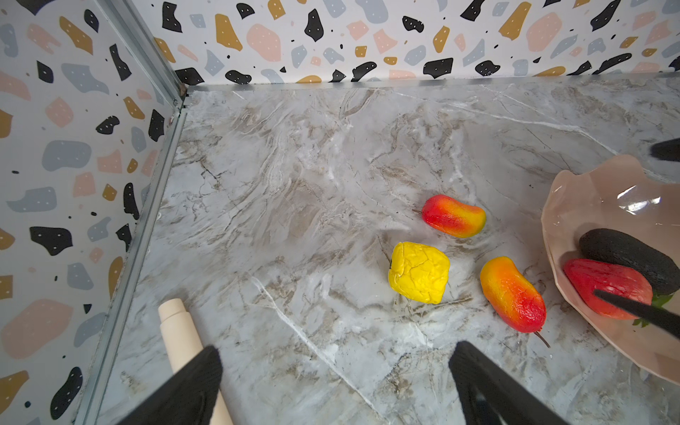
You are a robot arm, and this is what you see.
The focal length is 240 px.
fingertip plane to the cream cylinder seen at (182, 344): 118 mm
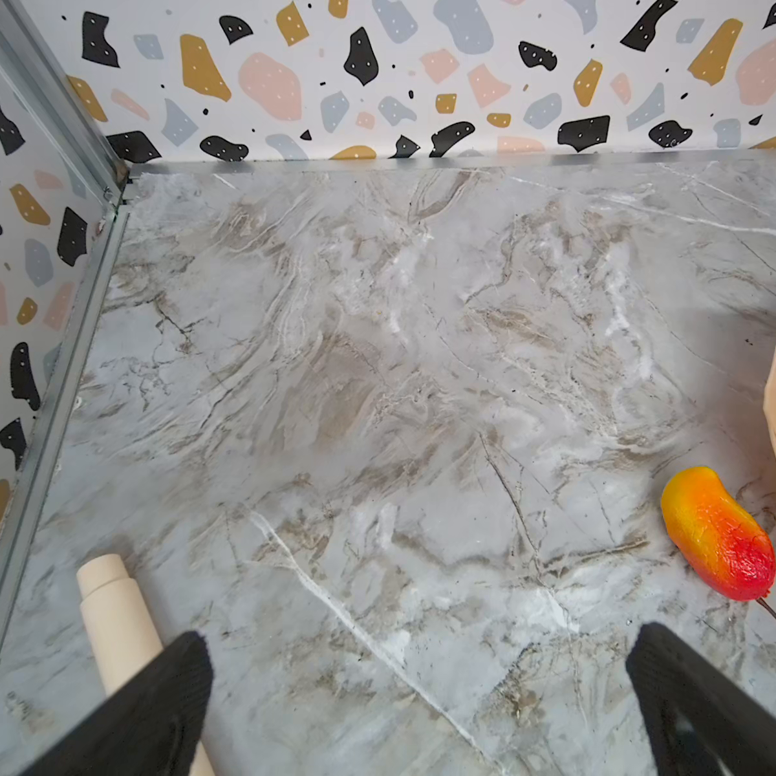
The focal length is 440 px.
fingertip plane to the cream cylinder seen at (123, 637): 115 mm
